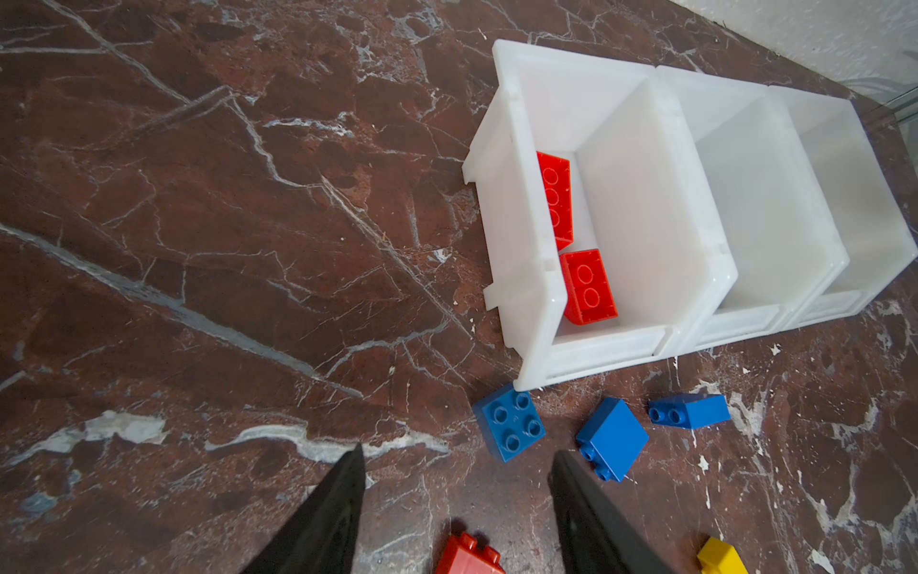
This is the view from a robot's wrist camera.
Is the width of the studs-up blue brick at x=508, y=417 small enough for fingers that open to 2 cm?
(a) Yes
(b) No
b
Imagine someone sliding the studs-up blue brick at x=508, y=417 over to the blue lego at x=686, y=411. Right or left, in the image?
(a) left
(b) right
b
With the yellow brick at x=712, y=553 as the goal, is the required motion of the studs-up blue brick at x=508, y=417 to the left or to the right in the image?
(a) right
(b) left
a
